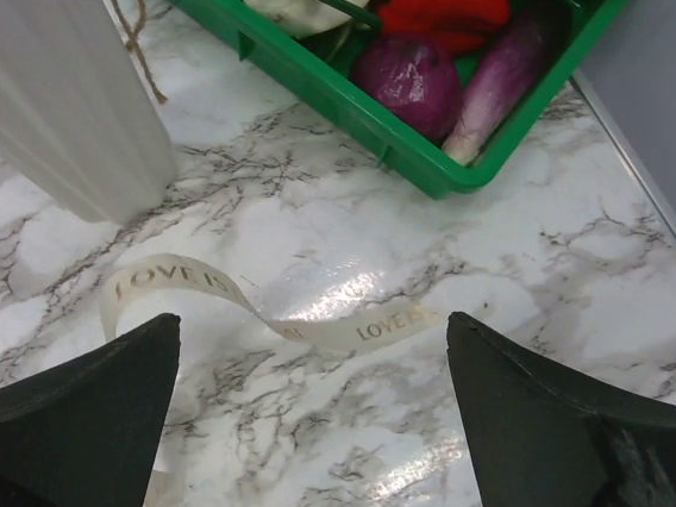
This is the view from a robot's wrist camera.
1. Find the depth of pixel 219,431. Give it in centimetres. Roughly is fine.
28 cm
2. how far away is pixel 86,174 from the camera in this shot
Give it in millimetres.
236 mm
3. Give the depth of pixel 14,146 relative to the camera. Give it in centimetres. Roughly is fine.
20 cm
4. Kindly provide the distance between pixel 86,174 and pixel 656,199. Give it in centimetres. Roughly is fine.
39 cm
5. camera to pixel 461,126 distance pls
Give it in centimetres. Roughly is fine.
32 cm
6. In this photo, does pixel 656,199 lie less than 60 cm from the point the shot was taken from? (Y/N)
Y
